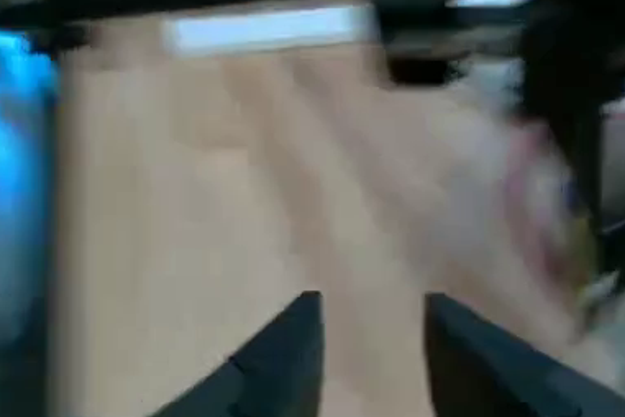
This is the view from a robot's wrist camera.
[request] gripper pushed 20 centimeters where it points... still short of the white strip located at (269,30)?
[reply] yes
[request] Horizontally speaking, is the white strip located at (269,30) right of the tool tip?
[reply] no
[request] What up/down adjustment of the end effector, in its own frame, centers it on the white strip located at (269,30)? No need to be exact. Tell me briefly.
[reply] You need 5 centimeters up.
